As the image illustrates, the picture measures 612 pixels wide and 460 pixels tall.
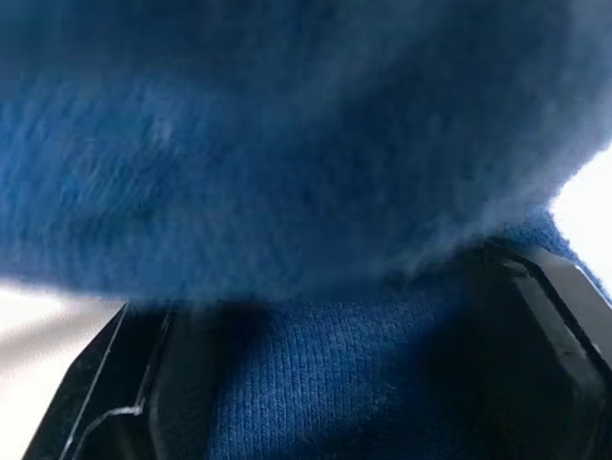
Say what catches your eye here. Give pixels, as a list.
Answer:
- blue sock (315, 126)

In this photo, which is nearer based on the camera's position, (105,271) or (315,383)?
(105,271)

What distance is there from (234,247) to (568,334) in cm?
4.5

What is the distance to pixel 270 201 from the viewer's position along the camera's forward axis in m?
0.059

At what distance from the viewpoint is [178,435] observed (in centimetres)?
6.8

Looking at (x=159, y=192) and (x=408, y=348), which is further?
(x=408, y=348)

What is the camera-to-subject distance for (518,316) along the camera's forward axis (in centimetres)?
7.0

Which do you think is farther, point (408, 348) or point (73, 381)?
point (408, 348)

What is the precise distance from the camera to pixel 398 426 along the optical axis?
0.086 m

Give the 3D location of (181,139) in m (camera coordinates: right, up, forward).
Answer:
(-0.014, 0.010, 0.054)

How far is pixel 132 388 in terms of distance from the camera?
61mm

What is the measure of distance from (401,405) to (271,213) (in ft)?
0.154

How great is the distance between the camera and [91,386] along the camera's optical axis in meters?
0.061

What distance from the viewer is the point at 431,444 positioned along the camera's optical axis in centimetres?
8.4

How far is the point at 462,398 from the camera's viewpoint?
87 millimetres

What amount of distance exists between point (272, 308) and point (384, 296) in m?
0.021

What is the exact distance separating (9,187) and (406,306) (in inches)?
2.69

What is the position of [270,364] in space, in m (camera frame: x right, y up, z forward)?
(-0.006, -0.024, 0.089)
